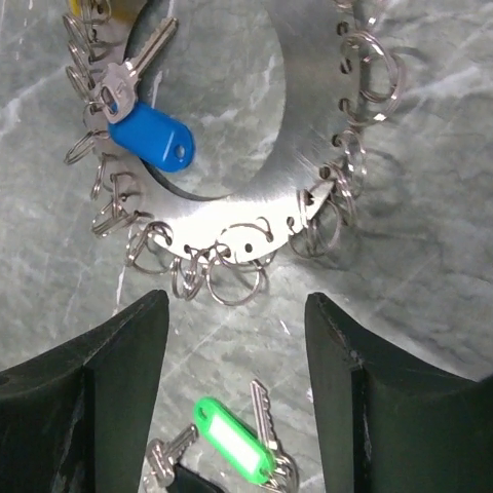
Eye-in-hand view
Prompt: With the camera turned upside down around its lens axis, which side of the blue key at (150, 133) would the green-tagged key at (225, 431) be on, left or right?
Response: left

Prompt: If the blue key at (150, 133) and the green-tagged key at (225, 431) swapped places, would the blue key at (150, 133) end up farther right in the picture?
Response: yes

